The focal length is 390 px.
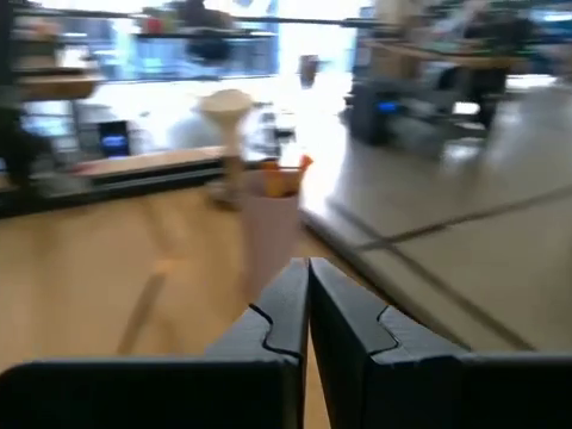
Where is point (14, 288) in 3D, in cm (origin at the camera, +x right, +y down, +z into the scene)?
(-30.9, 8.5, 43.2)

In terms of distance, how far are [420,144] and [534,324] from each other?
7.188 feet

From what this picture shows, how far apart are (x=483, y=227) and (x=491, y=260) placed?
0.369 m

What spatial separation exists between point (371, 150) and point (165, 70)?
232.3 cm

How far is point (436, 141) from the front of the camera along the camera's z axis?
3412 millimetres

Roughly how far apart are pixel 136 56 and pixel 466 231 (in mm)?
3480

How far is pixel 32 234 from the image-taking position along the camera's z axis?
0.529m

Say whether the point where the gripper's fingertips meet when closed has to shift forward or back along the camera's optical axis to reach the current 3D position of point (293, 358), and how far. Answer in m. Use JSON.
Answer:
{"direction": "back", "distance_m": 0.054}

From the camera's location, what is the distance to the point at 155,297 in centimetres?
43.5

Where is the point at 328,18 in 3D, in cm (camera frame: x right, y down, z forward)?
(48.8, -226.8, 444.5)

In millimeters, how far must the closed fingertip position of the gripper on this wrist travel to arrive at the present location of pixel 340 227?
2211

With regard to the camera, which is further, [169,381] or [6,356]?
[6,356]

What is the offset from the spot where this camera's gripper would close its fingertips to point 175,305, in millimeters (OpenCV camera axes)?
(-130, 83, 317)

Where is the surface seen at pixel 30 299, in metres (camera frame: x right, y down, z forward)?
(-0.282, 0.094, 0.418)

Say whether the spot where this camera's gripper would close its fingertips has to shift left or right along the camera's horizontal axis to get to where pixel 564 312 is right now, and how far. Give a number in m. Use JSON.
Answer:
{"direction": "right", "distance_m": 1.233}

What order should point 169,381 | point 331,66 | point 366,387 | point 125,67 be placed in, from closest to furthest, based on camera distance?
point 169,381 < point 366,387 < point 125,67 < point 331,66

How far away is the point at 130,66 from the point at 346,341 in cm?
443.4

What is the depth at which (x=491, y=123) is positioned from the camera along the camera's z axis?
3.411 meters

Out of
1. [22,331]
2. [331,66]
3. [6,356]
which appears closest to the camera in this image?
[6,356]

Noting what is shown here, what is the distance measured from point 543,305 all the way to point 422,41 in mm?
2623

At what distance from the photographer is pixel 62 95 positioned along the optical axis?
1.455 metres

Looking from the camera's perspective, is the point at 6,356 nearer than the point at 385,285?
Yes

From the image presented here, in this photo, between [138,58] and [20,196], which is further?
[138,58]

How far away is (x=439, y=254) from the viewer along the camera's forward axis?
209.9cm

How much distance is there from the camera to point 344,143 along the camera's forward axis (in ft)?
12.052

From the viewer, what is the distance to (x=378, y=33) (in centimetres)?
386.5

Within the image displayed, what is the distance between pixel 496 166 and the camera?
332.4 cm
